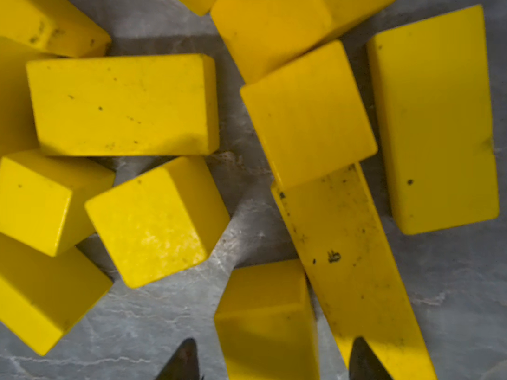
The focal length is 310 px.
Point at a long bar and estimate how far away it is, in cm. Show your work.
Position in the image: (354, 267)
Edges: (318, 301), (398, 271)
Size in the image = sqrt((398 - 318)**2 + (301 - 271)**2) = 85 px
Physical size ~ 2.9 cm
Depth = focal length * physical size / size in the image = 310 * 2.9 / 85 = 10.6 cm
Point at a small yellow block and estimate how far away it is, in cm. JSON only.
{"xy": [267, 328], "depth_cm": 9.9}
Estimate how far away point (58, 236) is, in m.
0.10
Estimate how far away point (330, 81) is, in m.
0.08
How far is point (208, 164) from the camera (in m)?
0.12
